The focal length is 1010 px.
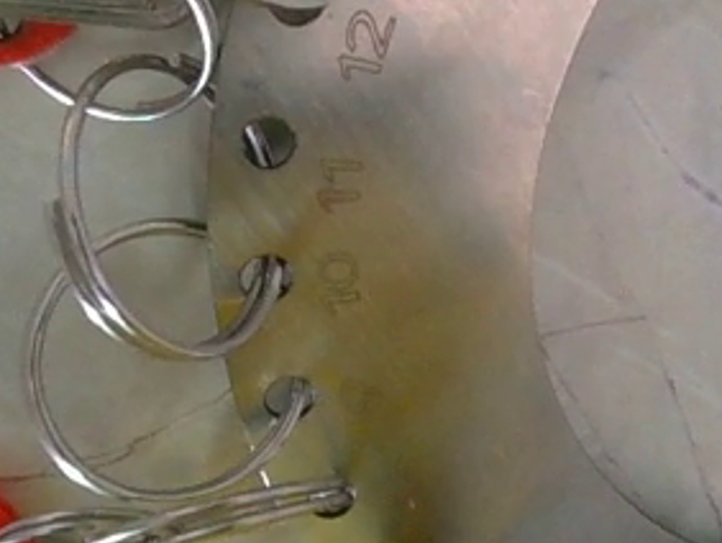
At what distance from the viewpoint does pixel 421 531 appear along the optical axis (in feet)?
0.32

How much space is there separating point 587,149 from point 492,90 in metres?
0.01

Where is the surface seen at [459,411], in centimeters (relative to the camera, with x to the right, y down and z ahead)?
(0.9, 1.3, 9.4)

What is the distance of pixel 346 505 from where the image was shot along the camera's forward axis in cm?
9.7

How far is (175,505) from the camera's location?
98mm

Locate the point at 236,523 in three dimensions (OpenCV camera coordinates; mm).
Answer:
(-12, 24, 98)

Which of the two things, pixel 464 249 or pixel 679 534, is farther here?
pixel 679 534

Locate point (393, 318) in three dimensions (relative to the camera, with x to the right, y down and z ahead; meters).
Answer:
(0.003, 0.004, 0.089)

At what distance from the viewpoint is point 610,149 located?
0.09m

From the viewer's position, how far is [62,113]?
0.08 metres

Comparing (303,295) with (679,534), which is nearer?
(303,295)

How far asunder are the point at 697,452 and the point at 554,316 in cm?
2.5

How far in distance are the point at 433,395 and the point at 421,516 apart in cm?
1.3

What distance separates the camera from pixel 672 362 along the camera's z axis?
0.10 metres

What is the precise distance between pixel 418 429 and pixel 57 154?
1.57 inches

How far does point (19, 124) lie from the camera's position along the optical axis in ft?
0.27

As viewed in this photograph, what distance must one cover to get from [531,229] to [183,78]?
32mm

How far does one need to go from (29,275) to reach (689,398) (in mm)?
65

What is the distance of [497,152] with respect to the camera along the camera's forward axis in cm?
8.4

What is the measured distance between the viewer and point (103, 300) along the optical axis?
88 millimetres
